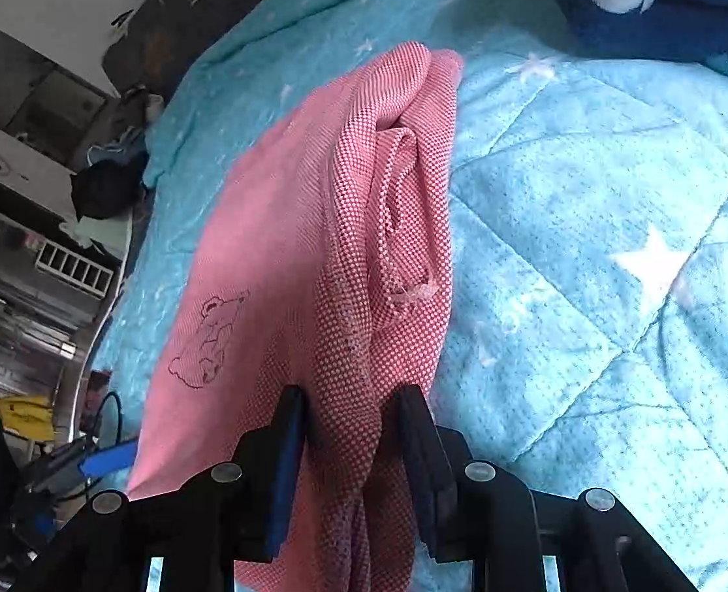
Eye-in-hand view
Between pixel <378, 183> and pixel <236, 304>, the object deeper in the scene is pixel <236, 304>.
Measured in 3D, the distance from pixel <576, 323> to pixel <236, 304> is 14 cm.
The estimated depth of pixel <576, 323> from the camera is 10 cm.
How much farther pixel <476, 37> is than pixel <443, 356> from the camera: 7 cm.
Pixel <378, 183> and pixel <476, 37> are 13 cm apart.
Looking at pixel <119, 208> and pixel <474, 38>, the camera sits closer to pixel <474, 38>.
